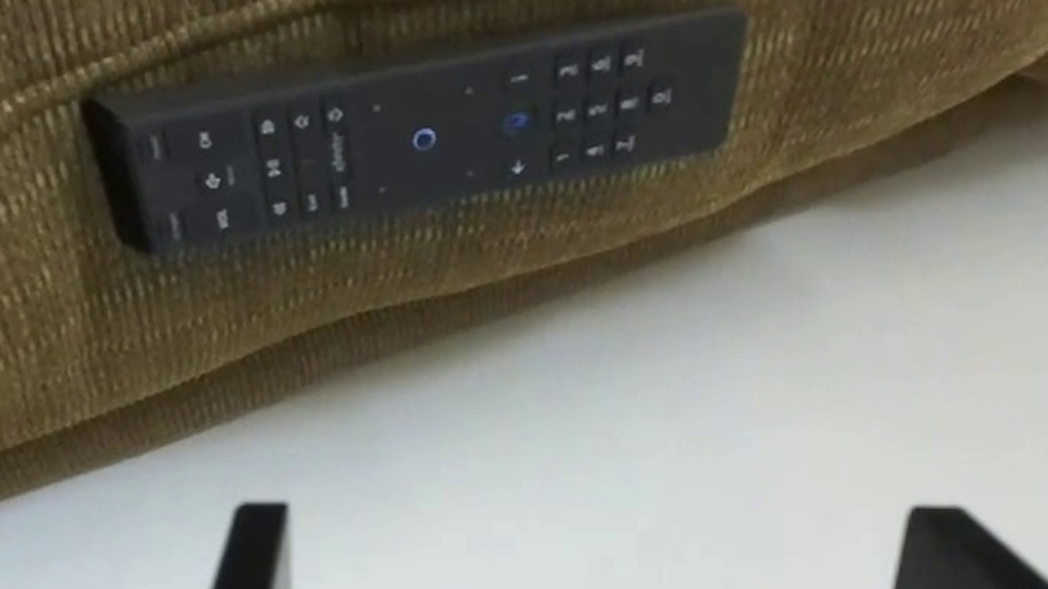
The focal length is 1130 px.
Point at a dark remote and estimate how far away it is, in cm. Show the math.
Position in the image: (241, 158)
Edges: (104, 179), (736, 88)
Span in the image = sqrt((736 - 104)^2 + (179 - 88)^2) = 639 px
True span ≈ 18.5 cm
Distance from the camera = focal length * true span / span in the image = 1130 * 18.5 / 639 = 32.7 cm
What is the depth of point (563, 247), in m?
0.392
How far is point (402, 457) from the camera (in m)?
0.458
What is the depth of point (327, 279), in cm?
37.0
